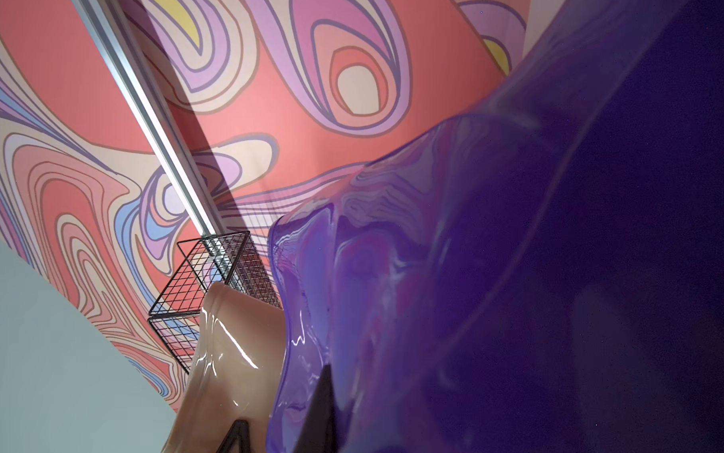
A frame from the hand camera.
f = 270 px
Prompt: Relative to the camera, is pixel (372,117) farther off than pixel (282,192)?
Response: No.

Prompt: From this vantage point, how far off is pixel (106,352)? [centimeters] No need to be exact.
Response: 70 cm.

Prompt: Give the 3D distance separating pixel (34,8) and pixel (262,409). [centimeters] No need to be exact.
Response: 52 cm.

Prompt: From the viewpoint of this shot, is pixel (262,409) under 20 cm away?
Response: No.

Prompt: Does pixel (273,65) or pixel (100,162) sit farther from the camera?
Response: Pixel (100,162).

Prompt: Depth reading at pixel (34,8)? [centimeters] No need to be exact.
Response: 29 cm.

